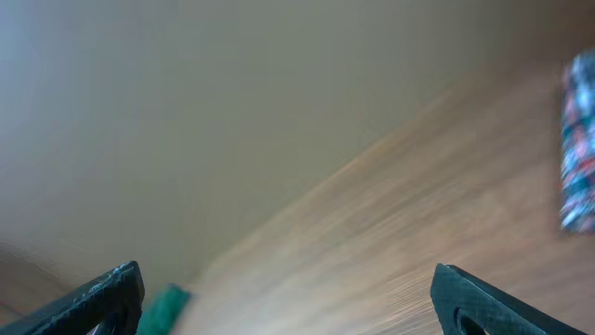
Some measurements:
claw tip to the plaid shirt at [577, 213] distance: 9.4 in
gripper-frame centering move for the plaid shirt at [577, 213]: right: 8.0 in; down: 1.9 in
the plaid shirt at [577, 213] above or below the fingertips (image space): above
